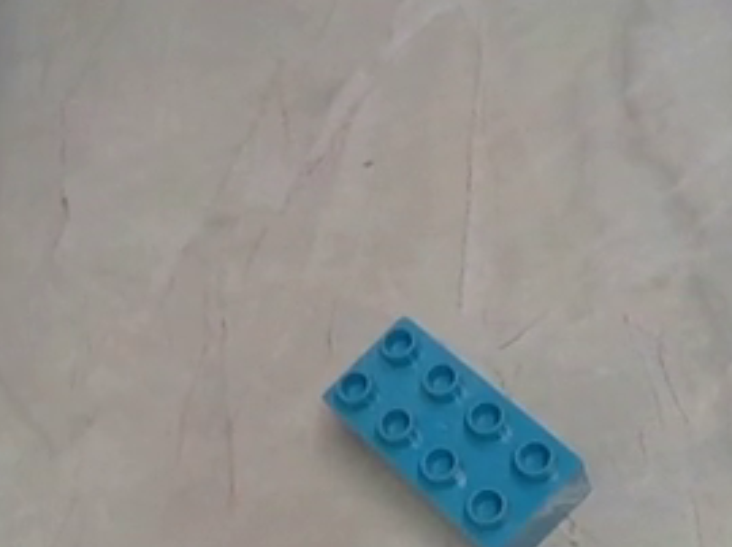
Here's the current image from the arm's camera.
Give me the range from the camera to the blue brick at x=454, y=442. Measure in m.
0.261 metres, roughly.
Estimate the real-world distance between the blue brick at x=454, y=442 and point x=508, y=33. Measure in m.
Around 0.150 metres.
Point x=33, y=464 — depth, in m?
Roughly 0.316 metres from the viewpoint.
